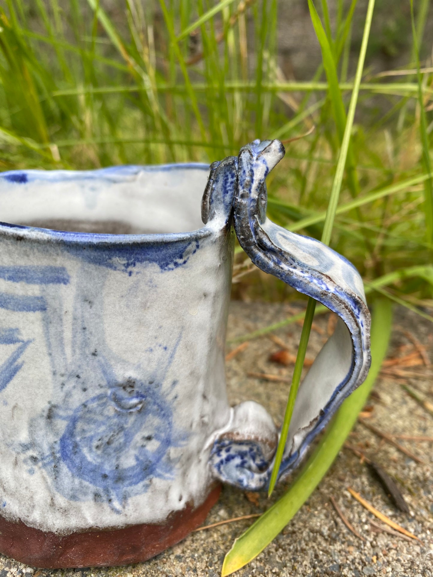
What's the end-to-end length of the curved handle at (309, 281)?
About 3.4 inches.
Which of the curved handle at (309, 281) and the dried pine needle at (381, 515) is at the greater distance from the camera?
The dried pine needle.
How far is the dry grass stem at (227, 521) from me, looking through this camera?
About 9.7 inches.
